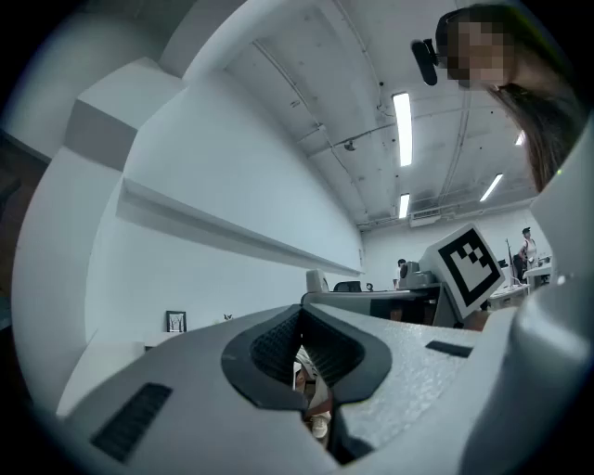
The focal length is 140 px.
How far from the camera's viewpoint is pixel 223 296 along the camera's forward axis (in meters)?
0.87

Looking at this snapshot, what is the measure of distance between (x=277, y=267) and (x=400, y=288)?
132.1 centimetres

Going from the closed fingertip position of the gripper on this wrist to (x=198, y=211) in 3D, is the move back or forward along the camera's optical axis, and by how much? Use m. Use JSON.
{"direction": "forward", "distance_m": 0.621}

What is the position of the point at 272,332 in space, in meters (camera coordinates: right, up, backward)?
(-0.016, -0.058, -0.075)

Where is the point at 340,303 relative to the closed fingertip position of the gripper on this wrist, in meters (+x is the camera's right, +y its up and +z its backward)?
(0.026, -0.002, 0.003)

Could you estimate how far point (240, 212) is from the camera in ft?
3.15

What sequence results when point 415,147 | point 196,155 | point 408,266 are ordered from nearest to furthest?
point 408,266 < point 196,155 < point 415,147

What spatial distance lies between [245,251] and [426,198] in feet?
17.30

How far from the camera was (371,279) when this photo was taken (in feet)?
15.26

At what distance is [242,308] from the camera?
3.192 feet

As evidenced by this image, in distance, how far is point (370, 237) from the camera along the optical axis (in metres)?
5.13

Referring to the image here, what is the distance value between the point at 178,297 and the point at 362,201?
4.13 metres

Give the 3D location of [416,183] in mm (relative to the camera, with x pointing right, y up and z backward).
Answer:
(3150, 1436, -2975)

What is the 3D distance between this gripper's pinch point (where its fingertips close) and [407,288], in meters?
0.11

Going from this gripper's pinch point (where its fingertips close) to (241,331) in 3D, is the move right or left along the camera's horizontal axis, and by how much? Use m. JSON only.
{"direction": "left", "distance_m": 0.041}

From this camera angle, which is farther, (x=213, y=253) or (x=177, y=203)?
(x=213, y=253)

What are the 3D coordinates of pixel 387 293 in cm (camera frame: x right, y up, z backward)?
(7.0, -4.5, -9.5)

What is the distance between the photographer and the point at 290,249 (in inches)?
60.26

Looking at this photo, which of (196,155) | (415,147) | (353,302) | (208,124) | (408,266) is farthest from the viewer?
(415,147)

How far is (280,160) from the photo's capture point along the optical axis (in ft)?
5.08

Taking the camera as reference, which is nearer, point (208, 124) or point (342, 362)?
point (342, 362)

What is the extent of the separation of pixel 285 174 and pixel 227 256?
1126 mm

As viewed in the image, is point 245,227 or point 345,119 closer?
point 245,227

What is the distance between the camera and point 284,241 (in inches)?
51.74

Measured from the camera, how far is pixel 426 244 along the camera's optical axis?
4056mm

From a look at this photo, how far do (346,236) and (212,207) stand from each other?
3113 millimetres

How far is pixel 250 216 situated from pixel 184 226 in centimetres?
46.3
